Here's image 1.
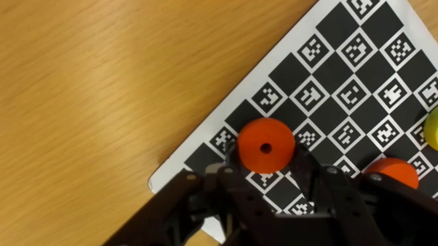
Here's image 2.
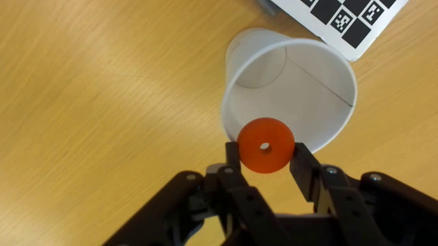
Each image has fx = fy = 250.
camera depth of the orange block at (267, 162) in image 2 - 0.16 metres
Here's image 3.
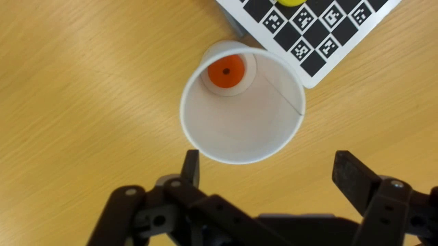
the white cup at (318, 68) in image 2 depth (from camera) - 0.20 metres
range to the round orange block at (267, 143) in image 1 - 0.16 metres
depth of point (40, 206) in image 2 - 0.34 metres
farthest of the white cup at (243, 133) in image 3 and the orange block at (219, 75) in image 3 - the orange block
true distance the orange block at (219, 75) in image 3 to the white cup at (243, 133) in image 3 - 0.08 metres
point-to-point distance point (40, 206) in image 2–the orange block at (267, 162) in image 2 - 0.34 metres
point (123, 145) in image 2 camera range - 0.30 metres
